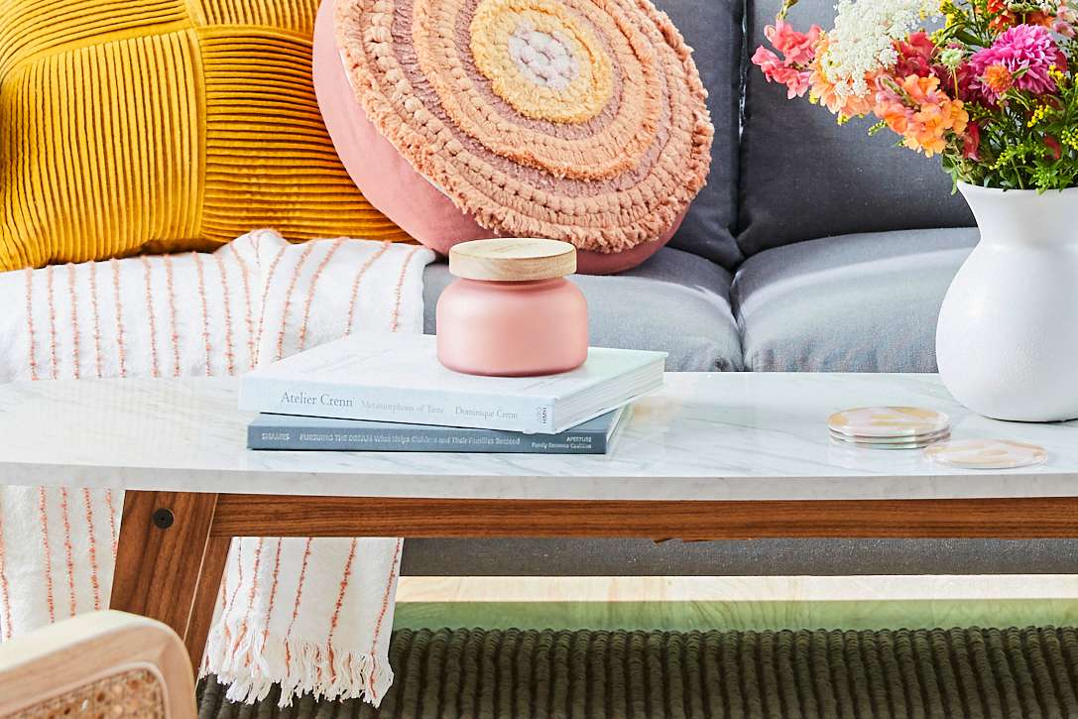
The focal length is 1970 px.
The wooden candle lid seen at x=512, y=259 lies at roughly 1.594 meters from the camera.
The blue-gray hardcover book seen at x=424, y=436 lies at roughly 1.540 meters from the camera.
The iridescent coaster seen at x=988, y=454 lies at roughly 1.507 meters from the camera.
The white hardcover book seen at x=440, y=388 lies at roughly 1.558 meters from the camera.
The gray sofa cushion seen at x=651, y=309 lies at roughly 2.083 meters from the camera.
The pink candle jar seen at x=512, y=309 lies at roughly 1.601 meters from the camera.
